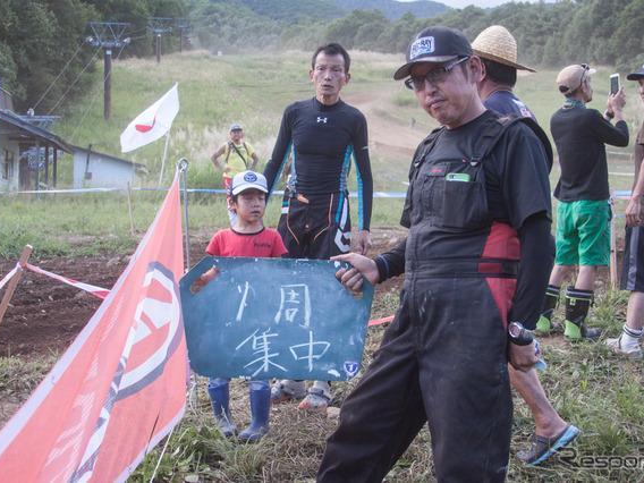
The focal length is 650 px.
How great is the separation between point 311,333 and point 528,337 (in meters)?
1.22

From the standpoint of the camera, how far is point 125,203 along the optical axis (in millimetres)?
17522

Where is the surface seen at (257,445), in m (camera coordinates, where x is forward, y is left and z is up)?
(3.42, 0.34, -1.08)

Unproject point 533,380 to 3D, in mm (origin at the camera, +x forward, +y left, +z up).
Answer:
(3207, -1058, -695)

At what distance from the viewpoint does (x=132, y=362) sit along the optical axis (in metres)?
2.60

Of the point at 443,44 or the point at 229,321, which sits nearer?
the point at 443,44

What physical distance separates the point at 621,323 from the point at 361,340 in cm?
366

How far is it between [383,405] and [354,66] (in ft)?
194

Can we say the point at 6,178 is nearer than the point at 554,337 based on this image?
No

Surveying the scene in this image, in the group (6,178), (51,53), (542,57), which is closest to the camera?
(6,178)

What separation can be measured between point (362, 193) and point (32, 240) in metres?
7.56

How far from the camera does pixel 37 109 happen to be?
34.8 meters

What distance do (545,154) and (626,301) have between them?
4727 millimetres

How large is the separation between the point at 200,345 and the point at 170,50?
63.4 m

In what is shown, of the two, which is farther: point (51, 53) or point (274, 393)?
point (51, 53)

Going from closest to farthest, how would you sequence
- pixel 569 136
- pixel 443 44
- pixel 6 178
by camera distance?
1. pixel 443 44
2. pixel 569 136
3. pixel 6 178

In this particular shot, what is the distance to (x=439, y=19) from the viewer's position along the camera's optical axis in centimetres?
7118

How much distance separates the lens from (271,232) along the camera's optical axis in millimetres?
4281

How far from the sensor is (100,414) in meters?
2.32

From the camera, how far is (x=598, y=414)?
12.2 feet

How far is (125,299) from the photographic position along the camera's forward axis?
2.55 meters

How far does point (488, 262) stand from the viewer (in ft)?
7.53

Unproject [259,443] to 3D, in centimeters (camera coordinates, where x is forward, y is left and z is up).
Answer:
(351, 34, -110)
